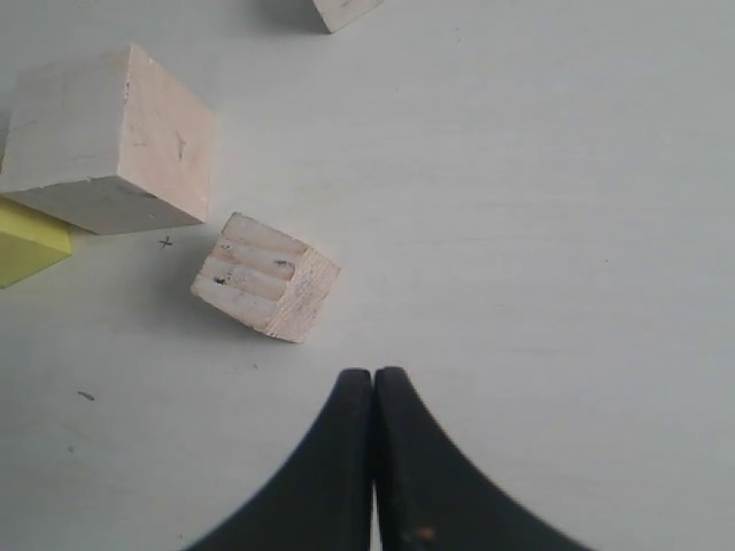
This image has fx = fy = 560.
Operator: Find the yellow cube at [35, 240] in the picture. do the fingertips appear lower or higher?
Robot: Lower.
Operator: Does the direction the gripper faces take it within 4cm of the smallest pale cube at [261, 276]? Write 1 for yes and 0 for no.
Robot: 0
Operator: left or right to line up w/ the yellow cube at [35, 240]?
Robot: Left.
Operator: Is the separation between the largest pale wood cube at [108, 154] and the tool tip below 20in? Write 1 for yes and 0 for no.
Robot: 1
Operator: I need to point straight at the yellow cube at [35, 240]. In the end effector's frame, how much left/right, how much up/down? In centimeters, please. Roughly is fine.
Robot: Left 21cm and down 5cm.
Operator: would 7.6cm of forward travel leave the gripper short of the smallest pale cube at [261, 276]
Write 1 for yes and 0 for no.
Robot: 1
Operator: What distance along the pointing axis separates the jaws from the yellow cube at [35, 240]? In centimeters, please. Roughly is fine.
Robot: 25cm.
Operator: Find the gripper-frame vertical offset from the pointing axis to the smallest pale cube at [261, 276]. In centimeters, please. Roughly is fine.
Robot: Down 4cm.
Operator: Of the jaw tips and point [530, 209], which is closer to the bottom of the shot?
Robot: The jaw tips.
